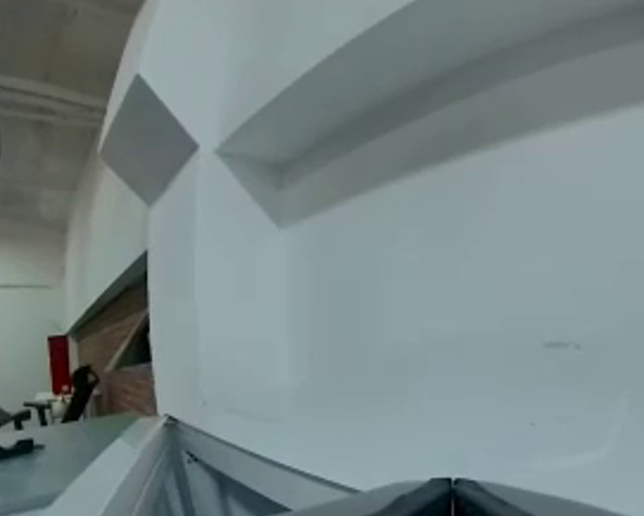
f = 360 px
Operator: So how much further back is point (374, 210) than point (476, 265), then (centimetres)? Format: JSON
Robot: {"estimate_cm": 16.8}
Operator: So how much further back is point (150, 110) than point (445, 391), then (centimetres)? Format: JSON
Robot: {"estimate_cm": 29.0}
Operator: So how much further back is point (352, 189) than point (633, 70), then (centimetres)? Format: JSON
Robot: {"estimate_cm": 37.1}
